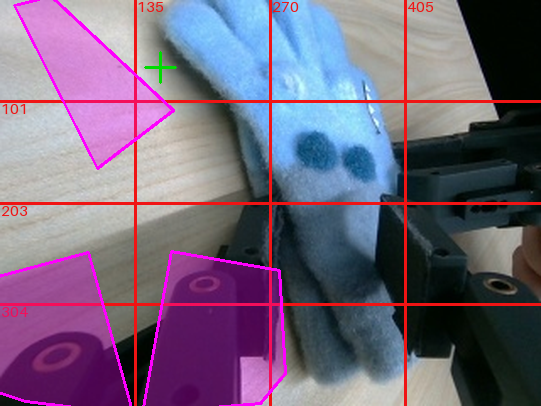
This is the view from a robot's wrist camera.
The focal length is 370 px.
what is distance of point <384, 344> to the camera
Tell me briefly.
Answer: I'd estimate 9.2 centimeters.
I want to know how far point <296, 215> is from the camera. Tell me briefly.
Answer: Approximately 9.2 centimeters.
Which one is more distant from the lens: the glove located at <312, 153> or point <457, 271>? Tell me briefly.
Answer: The more distant is the glove located at <312, 153>.
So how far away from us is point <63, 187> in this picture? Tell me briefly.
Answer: 8.1 centimeters or so.
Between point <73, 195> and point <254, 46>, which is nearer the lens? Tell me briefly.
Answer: Point <73, 195> is nearer.
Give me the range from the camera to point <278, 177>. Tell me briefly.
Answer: 9.3 centimeters from the camera.
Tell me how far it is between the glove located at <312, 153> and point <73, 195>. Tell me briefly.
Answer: Straight line: 5.6 centimeters.
